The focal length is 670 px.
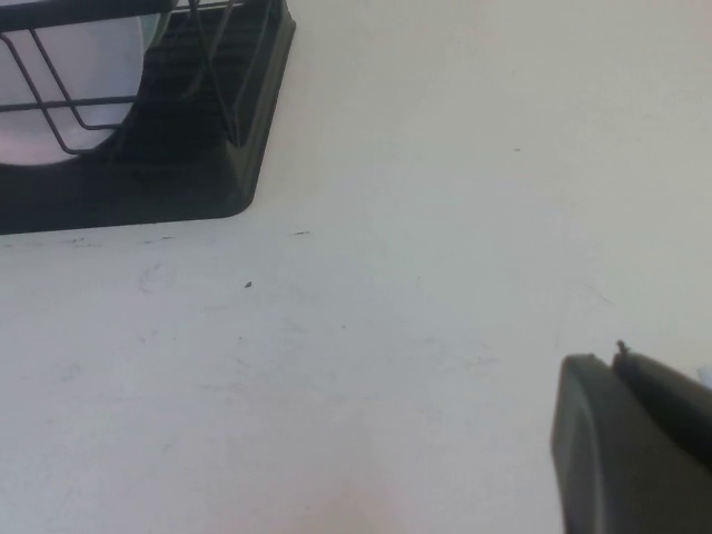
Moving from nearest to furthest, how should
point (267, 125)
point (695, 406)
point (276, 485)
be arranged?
point (695, 406), point (276, 485), point (267, 125)

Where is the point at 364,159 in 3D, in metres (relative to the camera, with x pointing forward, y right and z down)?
(0.429, 0.011, -0.074)

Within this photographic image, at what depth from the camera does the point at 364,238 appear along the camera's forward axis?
0.366 meters

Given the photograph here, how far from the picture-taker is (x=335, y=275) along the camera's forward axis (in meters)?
0.346

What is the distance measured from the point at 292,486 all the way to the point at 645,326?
165 millimetres

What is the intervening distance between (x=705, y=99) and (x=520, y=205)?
0.535ft

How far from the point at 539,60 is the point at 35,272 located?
0.376 meters

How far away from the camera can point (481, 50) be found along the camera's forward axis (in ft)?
1.738

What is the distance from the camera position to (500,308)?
0.313 m

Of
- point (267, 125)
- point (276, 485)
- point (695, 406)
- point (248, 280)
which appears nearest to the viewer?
point (695, 406)

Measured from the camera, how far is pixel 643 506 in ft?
0.227

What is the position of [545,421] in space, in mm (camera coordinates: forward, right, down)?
(263, 77, 57)

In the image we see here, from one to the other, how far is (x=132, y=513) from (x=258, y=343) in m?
0.092

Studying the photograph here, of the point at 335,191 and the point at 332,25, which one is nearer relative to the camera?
the point at 335,191

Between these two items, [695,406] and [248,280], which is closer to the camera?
[695,406]

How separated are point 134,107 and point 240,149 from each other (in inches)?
2.68

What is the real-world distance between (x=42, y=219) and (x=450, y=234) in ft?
0.799

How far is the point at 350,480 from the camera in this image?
254 mm

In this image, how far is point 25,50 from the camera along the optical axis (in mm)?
391

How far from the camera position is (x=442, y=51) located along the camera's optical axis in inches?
21.22

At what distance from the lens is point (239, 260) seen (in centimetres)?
36.5

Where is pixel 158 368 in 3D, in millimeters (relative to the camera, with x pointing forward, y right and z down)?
(311, -87, 44)

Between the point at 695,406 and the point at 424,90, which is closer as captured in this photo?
the point at 695,406
